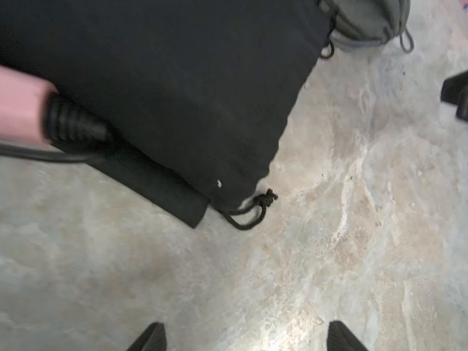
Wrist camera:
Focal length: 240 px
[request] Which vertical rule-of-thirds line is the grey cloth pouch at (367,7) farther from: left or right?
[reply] left
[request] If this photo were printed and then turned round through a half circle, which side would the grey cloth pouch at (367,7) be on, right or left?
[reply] left
